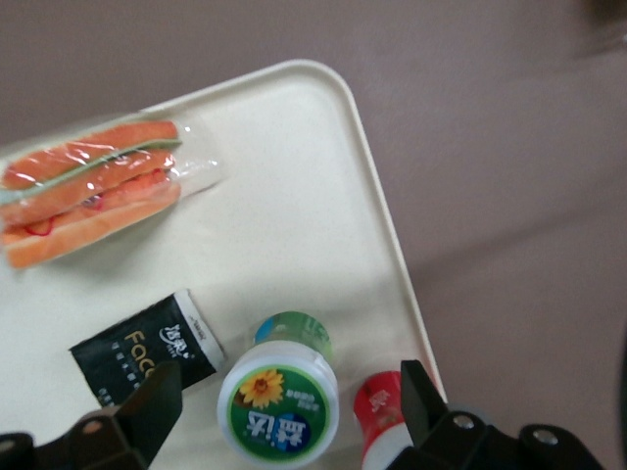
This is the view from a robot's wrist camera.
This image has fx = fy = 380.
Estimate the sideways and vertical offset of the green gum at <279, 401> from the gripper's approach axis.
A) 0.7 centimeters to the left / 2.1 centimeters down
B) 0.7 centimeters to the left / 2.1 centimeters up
A
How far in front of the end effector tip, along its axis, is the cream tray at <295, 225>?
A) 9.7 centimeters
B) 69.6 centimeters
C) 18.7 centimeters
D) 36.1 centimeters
A
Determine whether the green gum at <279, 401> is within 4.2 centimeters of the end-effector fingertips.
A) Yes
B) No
A
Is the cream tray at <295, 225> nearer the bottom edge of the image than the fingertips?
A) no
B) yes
A
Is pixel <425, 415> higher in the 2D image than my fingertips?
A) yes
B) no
B
